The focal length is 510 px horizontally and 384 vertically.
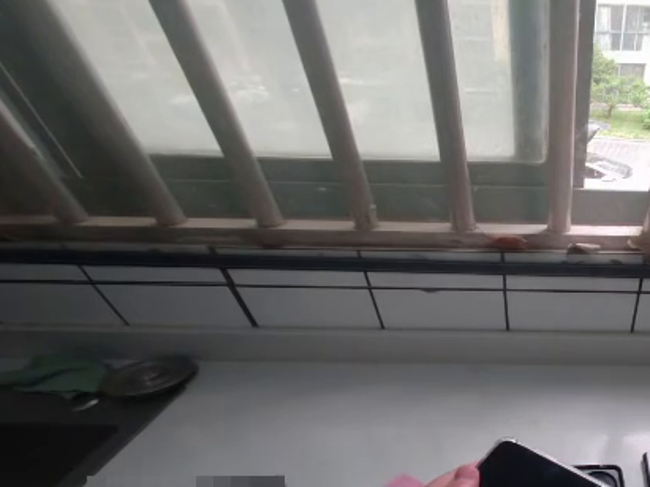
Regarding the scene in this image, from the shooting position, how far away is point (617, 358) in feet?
1.67

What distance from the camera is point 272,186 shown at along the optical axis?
61.2cm

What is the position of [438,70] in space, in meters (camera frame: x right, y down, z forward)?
(0.093, -0.190, 0.459)

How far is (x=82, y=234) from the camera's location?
701mm

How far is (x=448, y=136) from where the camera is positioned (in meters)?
0.49

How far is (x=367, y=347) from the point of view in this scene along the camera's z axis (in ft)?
2.10

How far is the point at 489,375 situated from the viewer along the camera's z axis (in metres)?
0.57

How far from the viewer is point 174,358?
75.3 centimetres

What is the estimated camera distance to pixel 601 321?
939 mm

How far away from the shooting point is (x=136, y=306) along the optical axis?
3.225ft

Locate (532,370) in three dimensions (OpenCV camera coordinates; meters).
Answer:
(0.222, 0.193, 0.548)
